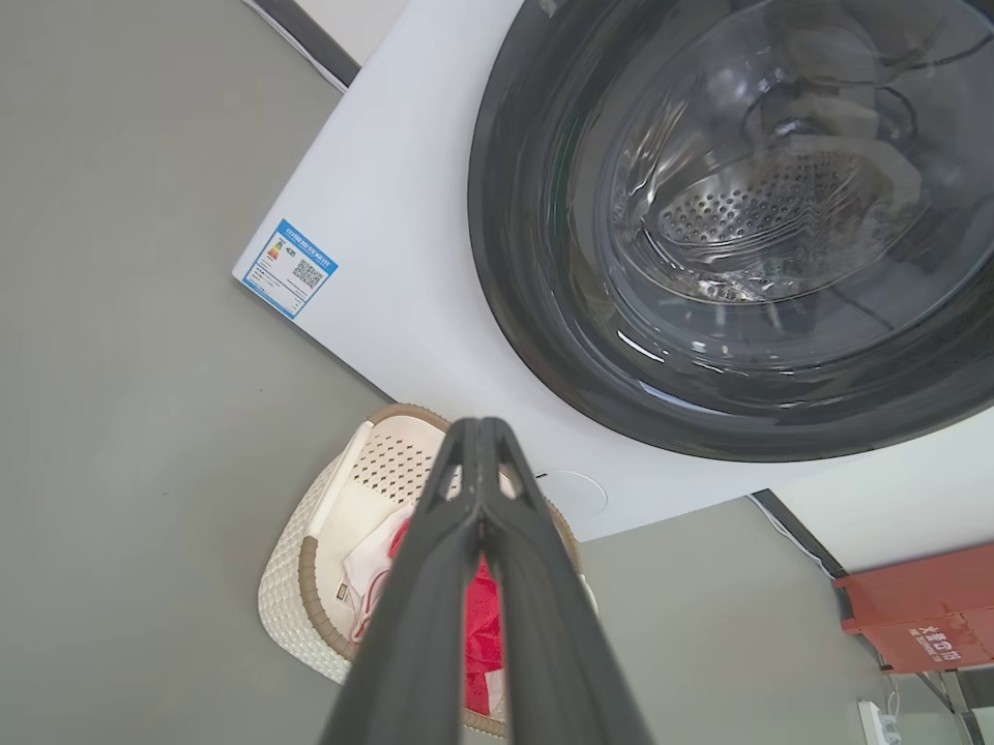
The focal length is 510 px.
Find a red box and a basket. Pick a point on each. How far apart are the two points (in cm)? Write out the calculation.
Red box: at (965, 606), depth: about 117.2 cm
Basket: at (293, 612), depth: about 38.1 cm
Offset across the image: about 137.1 cm
Depth offset = 117.2 - 38.1 = 79.1 cm
Distance = sqrt(offset across the image^2 + depth offset^2) = sqrt(137.1^2 + 79.1^2) = 158.3 cm
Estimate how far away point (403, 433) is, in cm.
50.9
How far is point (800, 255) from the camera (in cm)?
44.3
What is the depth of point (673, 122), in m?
0.388
